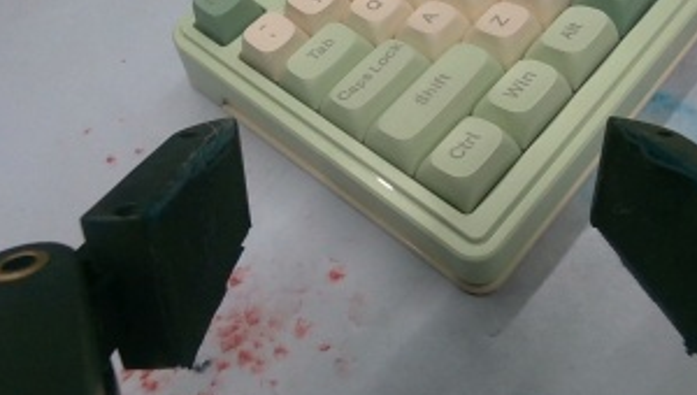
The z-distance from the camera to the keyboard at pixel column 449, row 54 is 139mm.
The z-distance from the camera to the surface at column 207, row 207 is 92mm.
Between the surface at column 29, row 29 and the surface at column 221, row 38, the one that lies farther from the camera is the surface at column 29, row 29.
